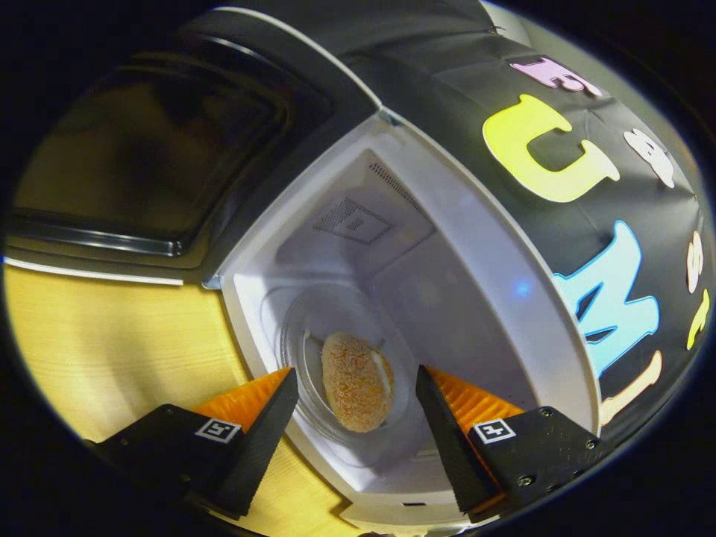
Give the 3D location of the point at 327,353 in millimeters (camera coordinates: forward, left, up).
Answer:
(215, 29, -92)

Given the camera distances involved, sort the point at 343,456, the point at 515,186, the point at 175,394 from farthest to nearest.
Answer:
the point at 515,186 → the point at 343,456 → the point at 175,394

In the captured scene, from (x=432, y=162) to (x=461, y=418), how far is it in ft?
0.485

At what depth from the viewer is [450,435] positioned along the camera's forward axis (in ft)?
0.238

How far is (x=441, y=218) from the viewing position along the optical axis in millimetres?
117

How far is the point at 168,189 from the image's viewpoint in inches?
4.51

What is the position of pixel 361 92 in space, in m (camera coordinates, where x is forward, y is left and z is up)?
(0.109, -0.002, 0.123)

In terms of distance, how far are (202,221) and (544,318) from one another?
0.226m

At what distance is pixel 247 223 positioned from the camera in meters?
0.174

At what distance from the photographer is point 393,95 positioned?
0.503 metres

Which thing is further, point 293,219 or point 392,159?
point 293,219

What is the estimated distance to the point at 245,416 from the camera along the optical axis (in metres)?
0.078

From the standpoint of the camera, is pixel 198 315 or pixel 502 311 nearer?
pixel 502 311

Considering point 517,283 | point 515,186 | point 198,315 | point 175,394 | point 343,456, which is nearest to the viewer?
point 517,283

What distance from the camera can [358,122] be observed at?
132mm

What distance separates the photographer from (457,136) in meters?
0.480

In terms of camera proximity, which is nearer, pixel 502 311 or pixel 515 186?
pixel 502 311

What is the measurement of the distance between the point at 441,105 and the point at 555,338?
2.266 ft

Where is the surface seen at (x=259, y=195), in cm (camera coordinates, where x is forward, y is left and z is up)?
(15.7, 7.2, 6.1)

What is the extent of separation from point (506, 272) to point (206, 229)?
0.663 feet

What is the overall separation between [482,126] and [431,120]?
13.8 centimetres

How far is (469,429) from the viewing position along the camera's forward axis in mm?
68

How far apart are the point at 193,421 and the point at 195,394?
0.373 ft
